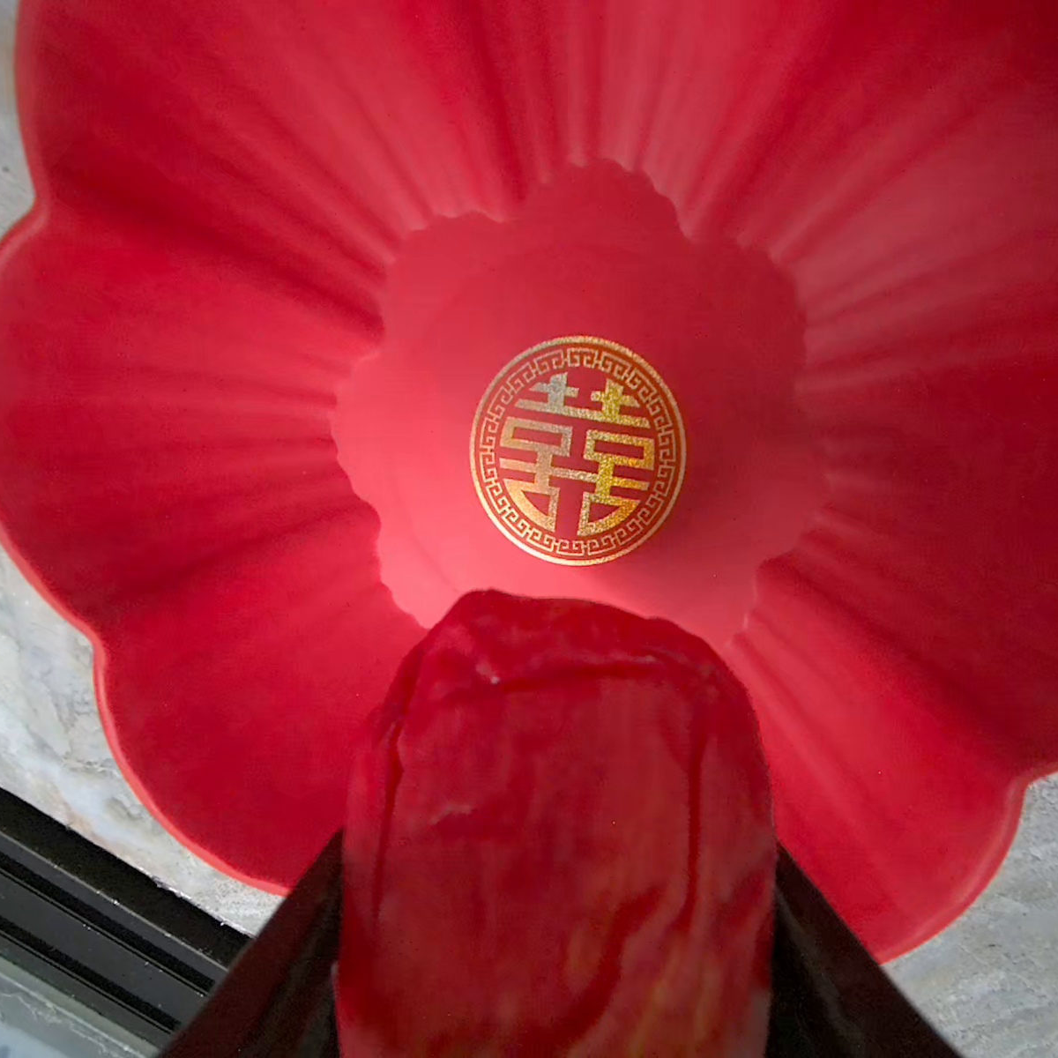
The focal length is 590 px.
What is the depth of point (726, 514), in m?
0.171
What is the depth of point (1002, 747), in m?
0.134
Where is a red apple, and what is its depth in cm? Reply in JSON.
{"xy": [559, 808], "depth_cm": 6.4}
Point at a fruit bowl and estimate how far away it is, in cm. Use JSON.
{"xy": [191, 439], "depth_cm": 15.1}
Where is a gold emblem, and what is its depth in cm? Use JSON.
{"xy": [577, 450], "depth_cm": 17.0}
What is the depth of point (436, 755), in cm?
6.7
